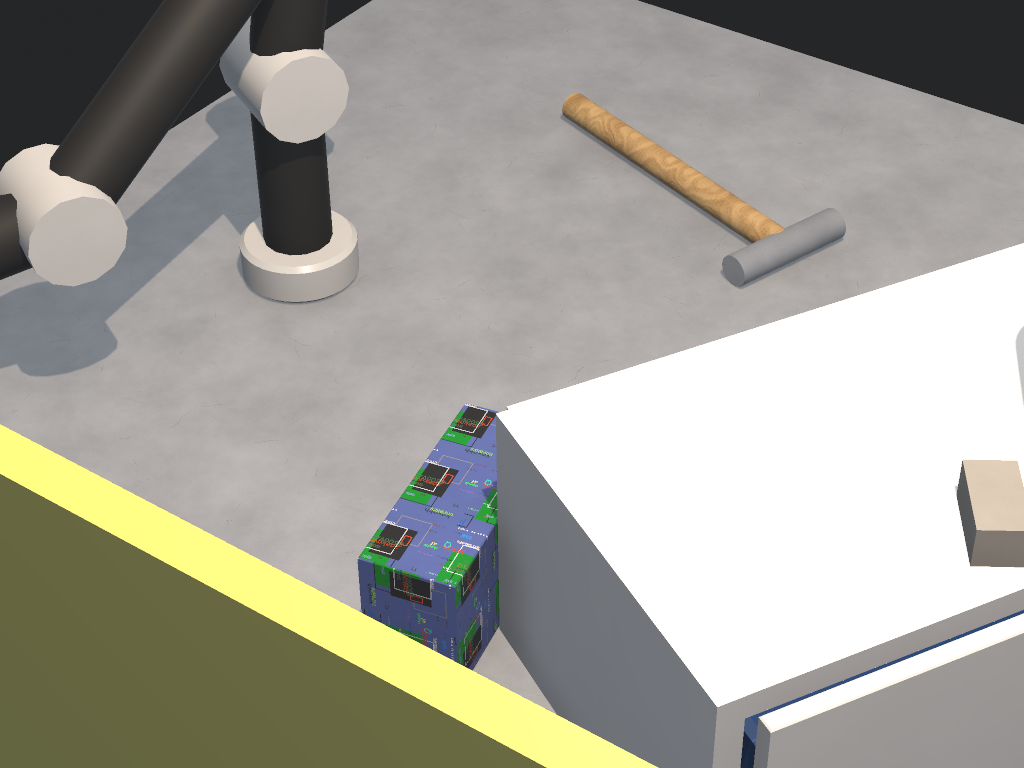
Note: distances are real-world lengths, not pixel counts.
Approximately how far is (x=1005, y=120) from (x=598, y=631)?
2.773ft

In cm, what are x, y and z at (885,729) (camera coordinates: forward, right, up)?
(108.9, 20.0, -18.5)

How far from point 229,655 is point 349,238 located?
91.6 cm

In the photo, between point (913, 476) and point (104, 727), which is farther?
point (913, 476)

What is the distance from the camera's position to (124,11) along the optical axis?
3.579 meters

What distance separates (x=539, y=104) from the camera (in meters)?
1.834

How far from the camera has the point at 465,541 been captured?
1.253 metres

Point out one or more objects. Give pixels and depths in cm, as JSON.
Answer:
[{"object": "block", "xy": [992, 512], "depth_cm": 110.0}, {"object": "hammer", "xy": [712, 198], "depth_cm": 167.4}]

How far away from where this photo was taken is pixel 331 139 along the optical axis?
5.877ft

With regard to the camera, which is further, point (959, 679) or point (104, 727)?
point (959, 679)

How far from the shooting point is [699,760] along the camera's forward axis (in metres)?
1.071

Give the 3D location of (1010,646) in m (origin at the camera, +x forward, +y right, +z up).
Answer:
(1.097, 0.269, -0.142)

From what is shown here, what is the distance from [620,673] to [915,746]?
16.6 cm

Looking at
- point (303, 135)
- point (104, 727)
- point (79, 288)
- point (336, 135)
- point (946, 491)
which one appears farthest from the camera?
point (336, 135)

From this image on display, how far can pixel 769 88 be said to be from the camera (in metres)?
1.852

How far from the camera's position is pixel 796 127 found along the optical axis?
1800 millimetres

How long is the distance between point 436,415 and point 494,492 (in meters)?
0.217

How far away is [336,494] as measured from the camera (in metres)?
1.428
